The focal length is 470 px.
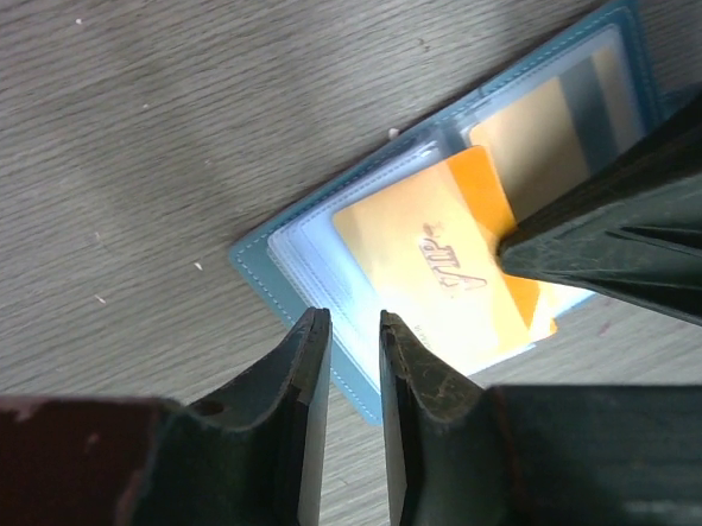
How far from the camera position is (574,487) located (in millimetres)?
29

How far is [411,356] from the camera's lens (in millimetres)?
98

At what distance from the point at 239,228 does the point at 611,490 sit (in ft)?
0.472

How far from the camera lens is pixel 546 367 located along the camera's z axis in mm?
217

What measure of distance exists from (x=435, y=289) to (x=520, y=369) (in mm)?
79

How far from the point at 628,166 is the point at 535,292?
2.32 inches

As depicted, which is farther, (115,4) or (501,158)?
(501,158)

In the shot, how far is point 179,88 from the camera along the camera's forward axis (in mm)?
138

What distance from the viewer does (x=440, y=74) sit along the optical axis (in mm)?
151

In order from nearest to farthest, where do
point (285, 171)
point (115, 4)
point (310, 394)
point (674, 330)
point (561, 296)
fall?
point (310, 394) → point (115, 4) → point (285, 171) → point (561, 296) → point (674, 330)

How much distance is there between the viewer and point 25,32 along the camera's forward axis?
0.126 metres

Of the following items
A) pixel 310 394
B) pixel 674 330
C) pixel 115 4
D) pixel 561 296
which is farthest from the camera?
pixel 674 330

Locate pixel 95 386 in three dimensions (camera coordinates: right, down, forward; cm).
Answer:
(-9.4, 4.6, 17.3)

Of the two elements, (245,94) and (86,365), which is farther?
(86,365)

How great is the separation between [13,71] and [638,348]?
26.9 centimetres

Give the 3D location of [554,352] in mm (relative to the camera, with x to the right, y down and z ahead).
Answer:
(94, 41, 214)

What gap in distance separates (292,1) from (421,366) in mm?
110

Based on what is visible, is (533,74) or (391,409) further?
(533,74)

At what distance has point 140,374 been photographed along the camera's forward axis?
6.88 inches

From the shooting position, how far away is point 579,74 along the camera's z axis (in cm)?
16.0

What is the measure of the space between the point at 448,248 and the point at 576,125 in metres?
0.067

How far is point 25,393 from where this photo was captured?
169 mm

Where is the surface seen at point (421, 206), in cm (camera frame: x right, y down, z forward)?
(2.3, -1.9, 15.4)
